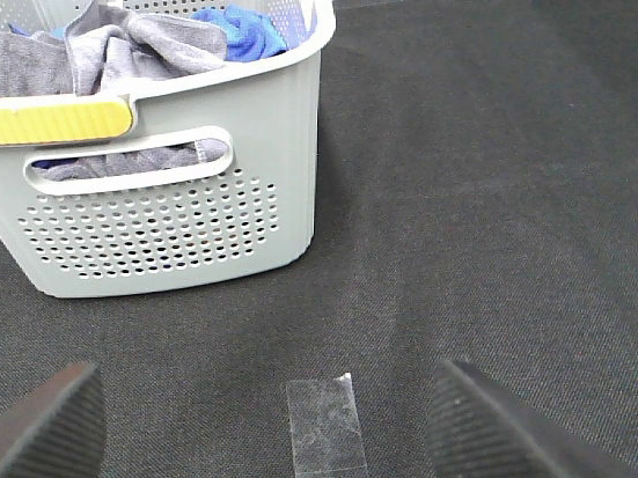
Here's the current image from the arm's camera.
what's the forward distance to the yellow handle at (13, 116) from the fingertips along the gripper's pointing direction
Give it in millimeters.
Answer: Around 205 mm forward.
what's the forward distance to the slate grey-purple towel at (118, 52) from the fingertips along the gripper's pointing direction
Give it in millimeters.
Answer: Around 397 mm forward.
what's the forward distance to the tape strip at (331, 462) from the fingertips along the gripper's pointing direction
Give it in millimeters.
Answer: Around 180 mm forward.
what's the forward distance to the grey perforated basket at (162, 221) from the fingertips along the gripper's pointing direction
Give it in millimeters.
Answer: Around 261 mm forward.
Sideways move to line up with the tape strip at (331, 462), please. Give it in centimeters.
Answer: Roughly 4.3 cm to the right for the tape strip at (331, 462).
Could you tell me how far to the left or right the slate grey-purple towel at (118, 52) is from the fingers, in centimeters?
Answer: Close to 11.4 cm to the left.
